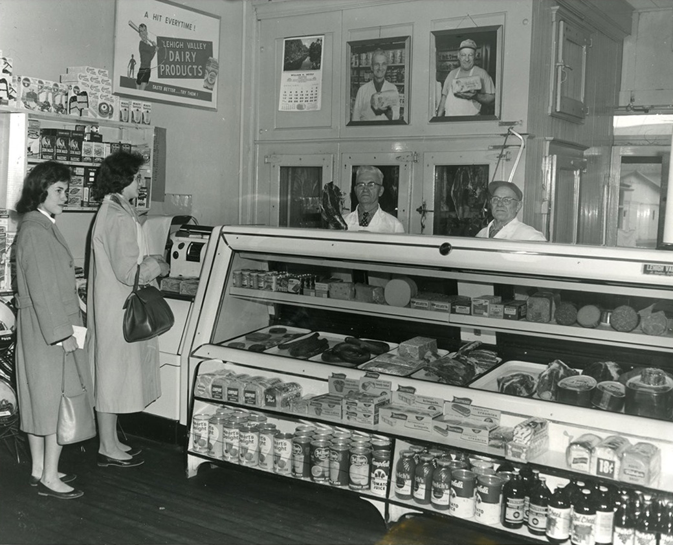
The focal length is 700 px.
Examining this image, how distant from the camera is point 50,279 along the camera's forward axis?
3531 mm

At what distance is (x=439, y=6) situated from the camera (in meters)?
6.13

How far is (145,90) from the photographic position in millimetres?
5848

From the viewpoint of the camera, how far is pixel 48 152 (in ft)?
15.1

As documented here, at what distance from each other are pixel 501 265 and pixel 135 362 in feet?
7.15

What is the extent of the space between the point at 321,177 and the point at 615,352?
4.11 meters

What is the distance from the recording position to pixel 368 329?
3908 millimetres

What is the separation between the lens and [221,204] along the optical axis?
6863 mm

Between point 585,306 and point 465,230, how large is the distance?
10.1 ft

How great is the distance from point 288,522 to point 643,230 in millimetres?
5615

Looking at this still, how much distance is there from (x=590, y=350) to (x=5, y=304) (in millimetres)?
3525

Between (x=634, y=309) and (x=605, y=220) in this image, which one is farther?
(x=605, y=220)

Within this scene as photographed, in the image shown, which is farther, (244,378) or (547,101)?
(547,101)

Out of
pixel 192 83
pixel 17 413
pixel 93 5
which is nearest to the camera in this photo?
pixel 17 413

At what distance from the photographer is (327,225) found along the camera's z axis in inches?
170

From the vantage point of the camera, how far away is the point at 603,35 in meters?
7.08

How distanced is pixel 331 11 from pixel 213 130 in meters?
1.60

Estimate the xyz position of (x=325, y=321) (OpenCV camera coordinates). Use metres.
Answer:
(-0.06, 0.28, 4.07)

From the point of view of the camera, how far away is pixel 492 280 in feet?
10.7

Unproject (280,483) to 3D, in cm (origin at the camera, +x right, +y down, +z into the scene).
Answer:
(-30, 114, 379)

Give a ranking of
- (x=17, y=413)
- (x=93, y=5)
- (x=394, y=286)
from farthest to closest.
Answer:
(x=93, y=5) → (x=17, y=413) → (x=394, y=286)

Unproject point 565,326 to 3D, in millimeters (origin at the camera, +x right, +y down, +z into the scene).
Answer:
(1016, 239, 3109)

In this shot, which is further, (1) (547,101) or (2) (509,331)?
(1) (547,101)
